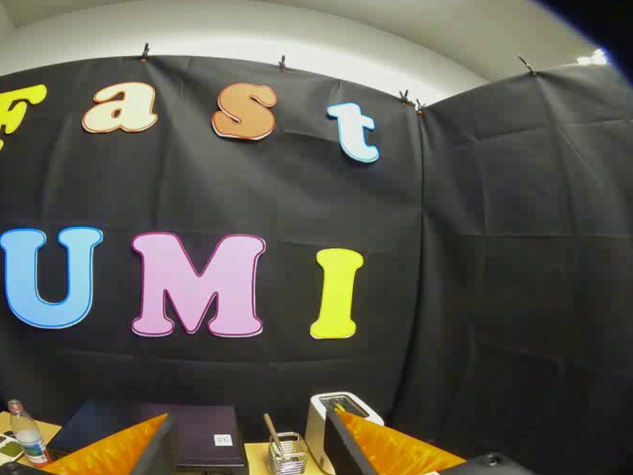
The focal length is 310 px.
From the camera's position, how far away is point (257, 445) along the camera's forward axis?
600 mm

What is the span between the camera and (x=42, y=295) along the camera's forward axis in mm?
547

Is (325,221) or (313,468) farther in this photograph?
(325,221)

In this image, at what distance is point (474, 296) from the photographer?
85.5cm

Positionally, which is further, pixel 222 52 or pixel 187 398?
pixel 222 52

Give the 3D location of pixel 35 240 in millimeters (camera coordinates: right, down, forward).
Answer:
(-705, -26, 558)

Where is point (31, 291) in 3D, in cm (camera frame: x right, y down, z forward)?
(-71.6, 12.6, 53.4)

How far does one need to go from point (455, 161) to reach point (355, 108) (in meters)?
0.401

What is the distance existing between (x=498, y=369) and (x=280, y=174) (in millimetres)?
902

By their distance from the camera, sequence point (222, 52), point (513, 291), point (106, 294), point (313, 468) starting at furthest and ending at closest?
1. point (222, 52)
2. point (513, 291)
3. point (106, 294)
4. point (313, 468)

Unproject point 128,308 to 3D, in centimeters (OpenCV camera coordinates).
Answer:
(-46.1, 19.1, 64.8)

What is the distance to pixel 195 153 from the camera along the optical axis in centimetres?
78.1

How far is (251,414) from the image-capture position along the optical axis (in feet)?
2.391

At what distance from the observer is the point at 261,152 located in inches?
33.85

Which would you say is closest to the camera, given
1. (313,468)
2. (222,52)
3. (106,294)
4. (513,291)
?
(313,468)

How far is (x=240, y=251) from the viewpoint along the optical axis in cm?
79.0

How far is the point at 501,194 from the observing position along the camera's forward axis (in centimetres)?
83.9

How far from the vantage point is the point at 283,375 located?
78.6 cm

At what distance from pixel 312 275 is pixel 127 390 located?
631mm

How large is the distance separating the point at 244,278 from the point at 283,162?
0.397 m

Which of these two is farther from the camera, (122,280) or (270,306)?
(270,306)

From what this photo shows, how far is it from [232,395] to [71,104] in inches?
43.56

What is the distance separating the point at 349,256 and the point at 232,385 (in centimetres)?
53.8
